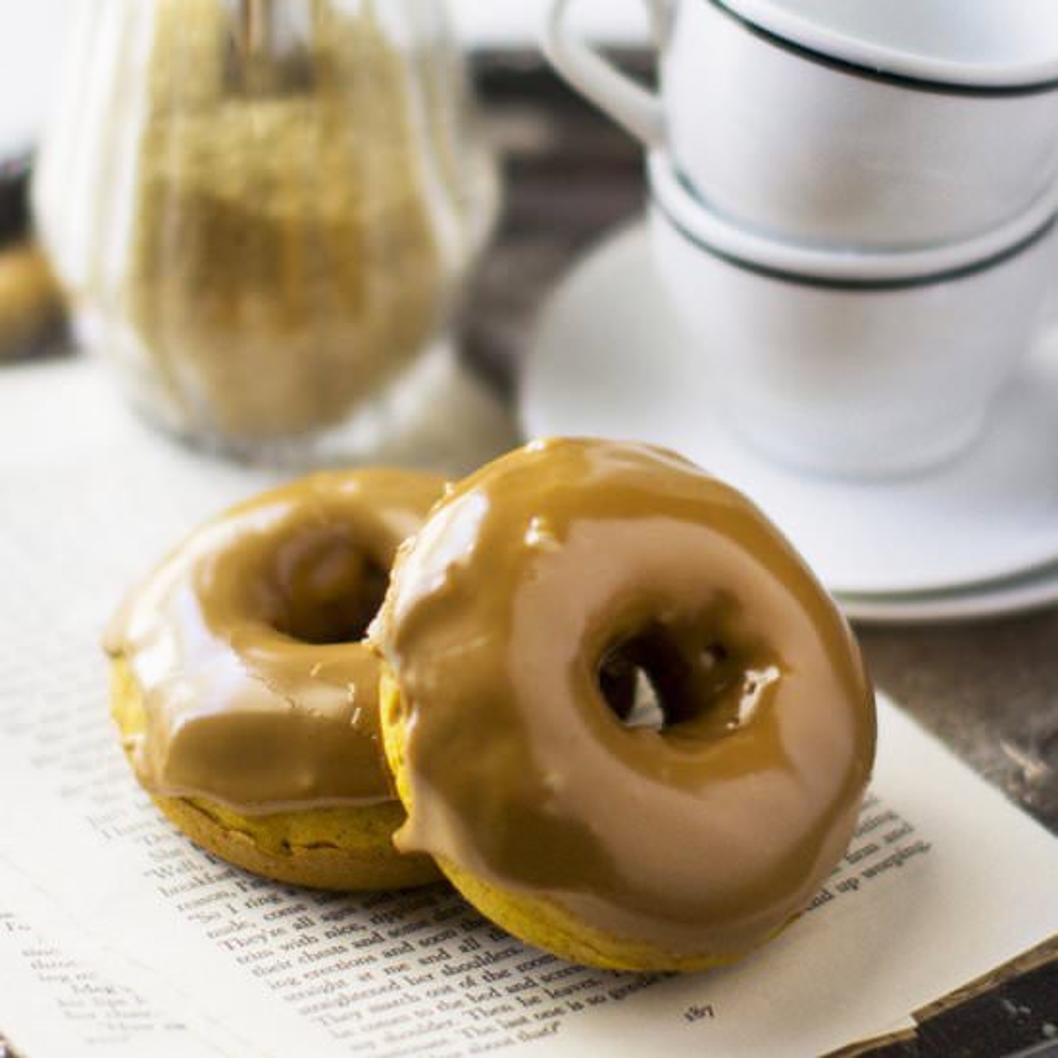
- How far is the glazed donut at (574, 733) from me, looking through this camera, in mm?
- 352 millimetres
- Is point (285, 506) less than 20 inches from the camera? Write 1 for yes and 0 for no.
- 1
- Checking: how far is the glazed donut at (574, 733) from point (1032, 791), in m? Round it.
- 0.11 metres
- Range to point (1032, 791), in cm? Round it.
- 42 centimetres
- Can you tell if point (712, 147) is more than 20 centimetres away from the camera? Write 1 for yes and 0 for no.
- 1
